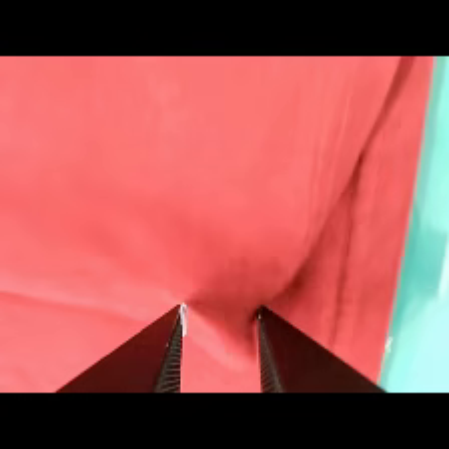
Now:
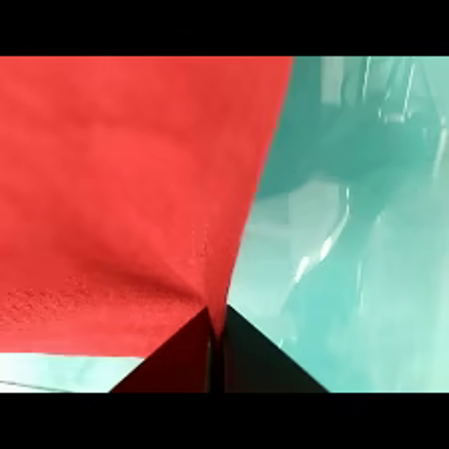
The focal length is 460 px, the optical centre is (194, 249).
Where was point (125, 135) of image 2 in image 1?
out of view
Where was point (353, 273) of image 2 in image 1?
out of view
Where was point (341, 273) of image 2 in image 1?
out of view
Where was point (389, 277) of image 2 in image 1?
out of view
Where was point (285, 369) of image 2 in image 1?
on the gripper
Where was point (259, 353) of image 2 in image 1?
on the gripper
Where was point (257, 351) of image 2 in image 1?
on the gripper
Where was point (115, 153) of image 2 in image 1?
out of view
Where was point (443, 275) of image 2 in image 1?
out of view
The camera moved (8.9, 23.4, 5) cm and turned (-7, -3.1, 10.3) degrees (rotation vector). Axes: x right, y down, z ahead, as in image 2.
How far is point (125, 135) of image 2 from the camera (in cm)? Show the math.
Same point in image 1: out of view, so can't triangulate
Depth ≈ 23.0 cm
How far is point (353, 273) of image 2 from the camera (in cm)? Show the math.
Same point in image 1: out of view, so can't triangulate
Depth ≈ 24.9 cm
